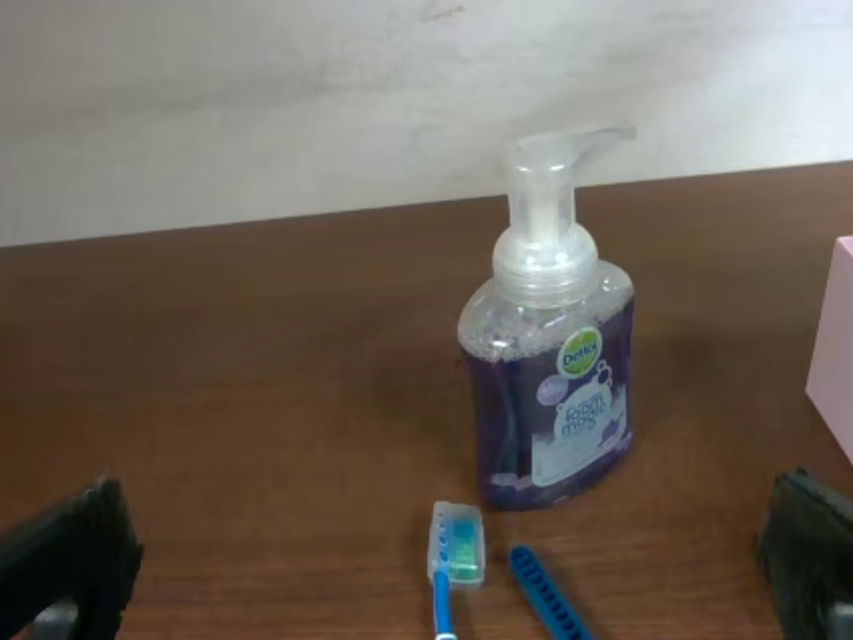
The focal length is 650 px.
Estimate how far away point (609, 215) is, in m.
0.560
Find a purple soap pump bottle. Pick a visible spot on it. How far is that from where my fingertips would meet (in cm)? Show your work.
Where the fingertips would meet: at (445, 511), depth: about 9.5 cm
Purple soap pump bottle: at (542, 330), depth: about 25.4 cm
Forward = object depth - fingertip depth = 25.4 - 9.5 = 15.9 cm
Right of the fingertips: about 3.6 cm
Down from the fingertips: about -1.4 cm
Distance = sqrt(forward^2 + right^2 + down^2) = sqrt(15.9^2 + 3.6^2 + (-1.4)^2) = 16.4 cm
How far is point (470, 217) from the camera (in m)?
0.593
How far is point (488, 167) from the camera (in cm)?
61.8
